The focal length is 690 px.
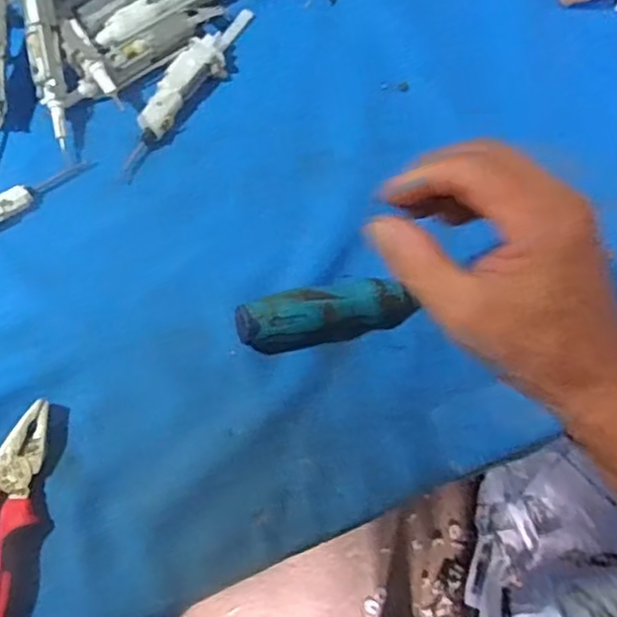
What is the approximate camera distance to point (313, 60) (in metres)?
0.503

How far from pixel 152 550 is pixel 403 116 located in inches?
13.10

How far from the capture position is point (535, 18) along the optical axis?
54.6 centimetres

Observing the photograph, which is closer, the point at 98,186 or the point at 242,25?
the point at 98,186

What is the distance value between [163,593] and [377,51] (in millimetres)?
391

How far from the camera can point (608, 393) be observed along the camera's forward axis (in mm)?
340

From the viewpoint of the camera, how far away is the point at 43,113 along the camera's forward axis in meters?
0.447

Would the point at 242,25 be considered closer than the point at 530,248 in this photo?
No

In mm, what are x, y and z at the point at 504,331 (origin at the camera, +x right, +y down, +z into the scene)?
(82, 12, 337)

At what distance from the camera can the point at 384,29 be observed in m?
0.522

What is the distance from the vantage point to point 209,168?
460 mm

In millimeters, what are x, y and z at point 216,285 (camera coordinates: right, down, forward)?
(-62, -13, 431)

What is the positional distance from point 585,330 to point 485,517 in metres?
0.792

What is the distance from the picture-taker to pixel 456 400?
44.7 cm

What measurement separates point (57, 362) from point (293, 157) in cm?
21.0

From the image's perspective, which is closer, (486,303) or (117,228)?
(486,303)

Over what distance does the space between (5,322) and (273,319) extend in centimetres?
16.9

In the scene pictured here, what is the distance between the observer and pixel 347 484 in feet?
1.398

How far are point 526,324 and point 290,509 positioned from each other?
0.173 metres

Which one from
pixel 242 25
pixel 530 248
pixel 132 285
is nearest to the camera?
pixel 530 248

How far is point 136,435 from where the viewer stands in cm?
40.2

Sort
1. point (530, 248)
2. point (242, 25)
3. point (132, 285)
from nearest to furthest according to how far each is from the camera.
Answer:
point (530, 248) < point (132, 285) < point (242, 25)

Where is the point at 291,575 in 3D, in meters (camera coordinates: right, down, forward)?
(-0.035, 0.383, 0.982)
